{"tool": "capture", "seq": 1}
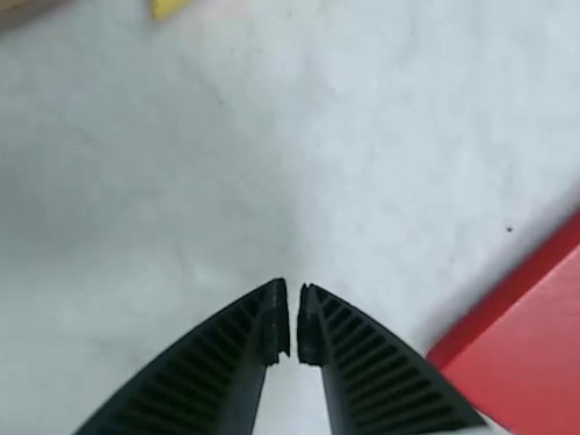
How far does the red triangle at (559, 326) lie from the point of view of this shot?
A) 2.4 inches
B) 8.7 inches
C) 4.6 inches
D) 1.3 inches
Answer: C
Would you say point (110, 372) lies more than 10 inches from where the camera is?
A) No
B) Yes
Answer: A
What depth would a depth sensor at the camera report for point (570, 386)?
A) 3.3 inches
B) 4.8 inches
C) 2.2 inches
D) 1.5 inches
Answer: B
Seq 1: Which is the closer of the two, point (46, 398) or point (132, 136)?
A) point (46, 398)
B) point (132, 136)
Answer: B
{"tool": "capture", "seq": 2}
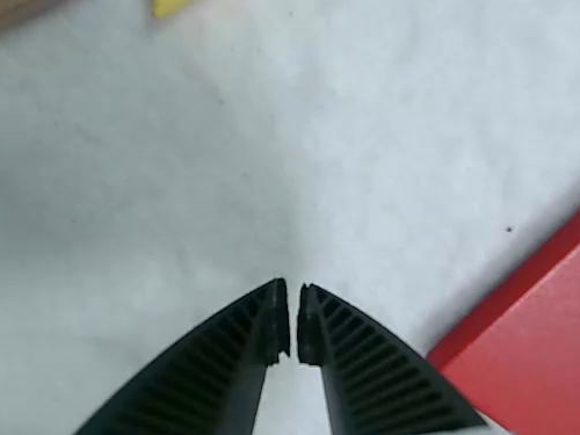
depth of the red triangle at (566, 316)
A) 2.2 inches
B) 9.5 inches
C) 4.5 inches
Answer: C
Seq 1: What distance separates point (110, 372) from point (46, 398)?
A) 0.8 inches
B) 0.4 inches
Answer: A
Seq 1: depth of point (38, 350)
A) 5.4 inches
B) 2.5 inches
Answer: A
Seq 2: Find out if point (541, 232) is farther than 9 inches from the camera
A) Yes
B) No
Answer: B
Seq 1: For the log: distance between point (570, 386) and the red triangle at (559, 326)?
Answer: 0.7 inches.
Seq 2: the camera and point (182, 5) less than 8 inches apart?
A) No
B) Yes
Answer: B
